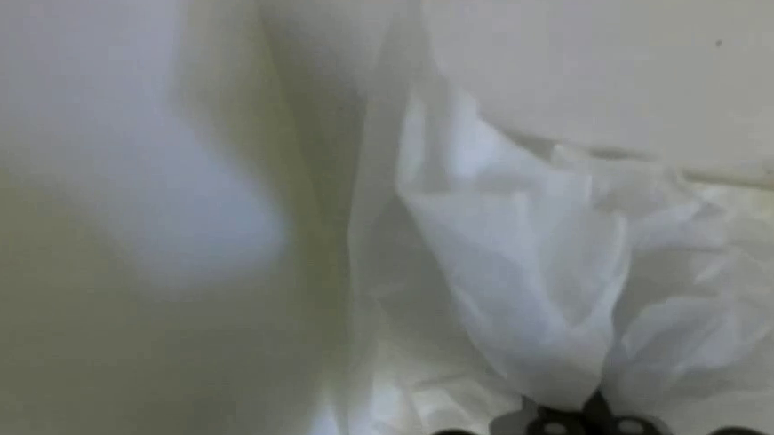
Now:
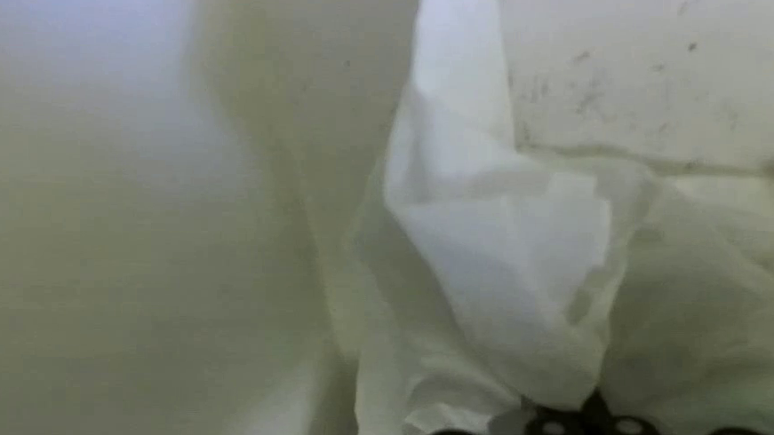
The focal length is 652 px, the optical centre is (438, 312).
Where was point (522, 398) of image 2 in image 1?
moved
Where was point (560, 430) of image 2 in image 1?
on the gripper
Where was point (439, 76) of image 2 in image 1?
out of view
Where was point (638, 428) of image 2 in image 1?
on the gripper
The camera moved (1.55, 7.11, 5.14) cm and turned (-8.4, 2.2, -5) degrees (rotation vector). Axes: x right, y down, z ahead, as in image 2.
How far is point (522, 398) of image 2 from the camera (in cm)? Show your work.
Match in image 1: it moved, so can't triangulate
Depth ≈ 15.0 cm
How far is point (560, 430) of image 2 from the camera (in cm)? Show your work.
Match in image 1: it moves with the camera, so can't triangulate
Depth ≈ 12.8 cm
